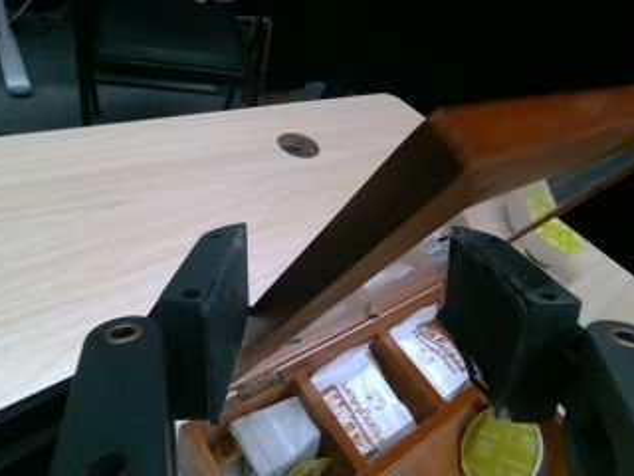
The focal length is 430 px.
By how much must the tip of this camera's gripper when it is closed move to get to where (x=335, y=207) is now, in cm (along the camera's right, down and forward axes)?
(1.0, -3.8, 31.9)

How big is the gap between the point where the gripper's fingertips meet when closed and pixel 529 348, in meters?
0.052

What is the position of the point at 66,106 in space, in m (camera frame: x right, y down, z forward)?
(-0.856, -0.450, 1.451)

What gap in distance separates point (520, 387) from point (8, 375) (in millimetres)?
271

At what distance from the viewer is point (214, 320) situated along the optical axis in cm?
7.3

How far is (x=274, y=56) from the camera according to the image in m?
1.607

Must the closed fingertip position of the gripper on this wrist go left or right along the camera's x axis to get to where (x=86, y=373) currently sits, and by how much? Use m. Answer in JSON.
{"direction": "left", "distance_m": 0.040}

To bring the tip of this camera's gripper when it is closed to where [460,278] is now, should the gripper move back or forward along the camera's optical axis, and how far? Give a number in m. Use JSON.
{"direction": "back", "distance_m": 0.025}

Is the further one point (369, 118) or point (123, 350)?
point (369, 118)

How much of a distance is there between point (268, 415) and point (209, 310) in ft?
0.559

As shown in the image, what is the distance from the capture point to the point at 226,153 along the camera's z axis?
44.6 cm

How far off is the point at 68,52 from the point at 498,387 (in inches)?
81.43

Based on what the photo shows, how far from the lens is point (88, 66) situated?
3.227 ft

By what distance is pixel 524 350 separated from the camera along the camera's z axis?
0.233ft

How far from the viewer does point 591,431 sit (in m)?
0.064

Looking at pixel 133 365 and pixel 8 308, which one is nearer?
pixel 133 365

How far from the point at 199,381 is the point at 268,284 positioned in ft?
0.871

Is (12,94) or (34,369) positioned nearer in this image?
(34,369)

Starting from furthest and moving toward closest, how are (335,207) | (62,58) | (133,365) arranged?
(62,58), (335,207), (133,365)

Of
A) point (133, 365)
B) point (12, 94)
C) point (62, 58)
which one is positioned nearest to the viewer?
point (133, 365)

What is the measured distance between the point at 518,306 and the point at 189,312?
2.14 inches

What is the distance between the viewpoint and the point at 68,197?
344 millimetres

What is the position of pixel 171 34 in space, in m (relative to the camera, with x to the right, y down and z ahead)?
(-0.369, -0.515, 1.081)

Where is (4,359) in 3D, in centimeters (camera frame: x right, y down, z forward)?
(-18.0, 7.0, 24.4)

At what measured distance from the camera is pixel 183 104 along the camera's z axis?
65.71 inches

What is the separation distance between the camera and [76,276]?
29.5 cm
